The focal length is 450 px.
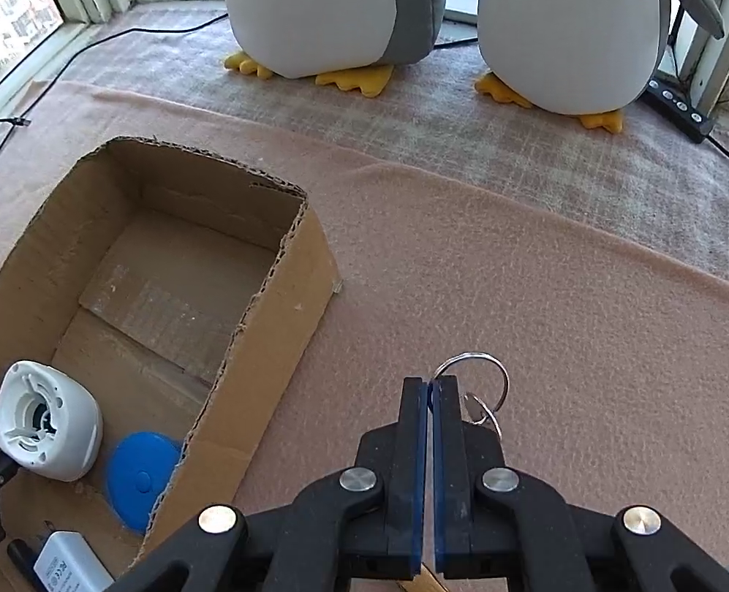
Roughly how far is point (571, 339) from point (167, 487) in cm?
18.2

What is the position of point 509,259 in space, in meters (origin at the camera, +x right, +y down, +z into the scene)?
(0.074, -0.019, 0.223)

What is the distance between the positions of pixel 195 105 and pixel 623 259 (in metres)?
0.331

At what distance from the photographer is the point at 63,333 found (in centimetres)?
24.3

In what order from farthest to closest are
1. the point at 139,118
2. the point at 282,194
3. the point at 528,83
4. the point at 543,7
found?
the point at 139,118
the point at 528,83
the point at 543,7
the point at 282,194

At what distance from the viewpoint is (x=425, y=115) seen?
0.282 meters

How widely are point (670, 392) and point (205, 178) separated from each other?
25.3cm

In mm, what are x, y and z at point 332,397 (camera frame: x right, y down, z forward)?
(-15, 47, 205)

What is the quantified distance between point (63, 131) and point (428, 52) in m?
0.356

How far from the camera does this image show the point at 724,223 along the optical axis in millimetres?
213

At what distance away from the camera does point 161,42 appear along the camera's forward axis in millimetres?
404

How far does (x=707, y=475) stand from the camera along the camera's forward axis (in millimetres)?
155

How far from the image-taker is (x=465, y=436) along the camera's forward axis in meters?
0.095

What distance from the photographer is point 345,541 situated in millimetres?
69

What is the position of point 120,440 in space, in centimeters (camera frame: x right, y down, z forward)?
(-13.1, 7.6, 20.5)

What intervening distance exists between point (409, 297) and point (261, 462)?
107mm

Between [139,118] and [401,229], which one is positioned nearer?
[401,229]

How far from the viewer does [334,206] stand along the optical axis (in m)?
0.254

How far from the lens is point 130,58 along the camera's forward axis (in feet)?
1.316

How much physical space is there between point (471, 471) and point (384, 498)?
1.9cm

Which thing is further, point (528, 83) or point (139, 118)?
point (139, 118)

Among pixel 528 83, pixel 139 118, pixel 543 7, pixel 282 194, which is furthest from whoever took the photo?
pixel 139 118

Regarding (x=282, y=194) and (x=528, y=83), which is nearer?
(x=282, y=194)
